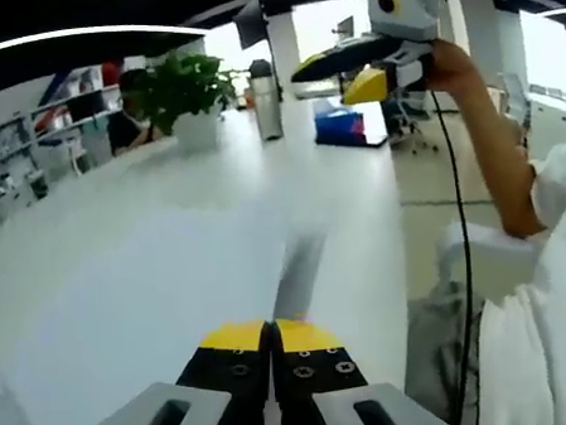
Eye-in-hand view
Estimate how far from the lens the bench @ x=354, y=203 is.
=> Its depth is about 341 mm.
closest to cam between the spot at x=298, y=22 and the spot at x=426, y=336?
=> Going with the spot at x=426, y=336.
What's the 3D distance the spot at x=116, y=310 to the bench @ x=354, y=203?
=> It's about 306 mm.
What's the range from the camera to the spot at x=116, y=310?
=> About 210 mm.
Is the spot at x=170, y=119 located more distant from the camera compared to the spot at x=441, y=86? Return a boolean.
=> True
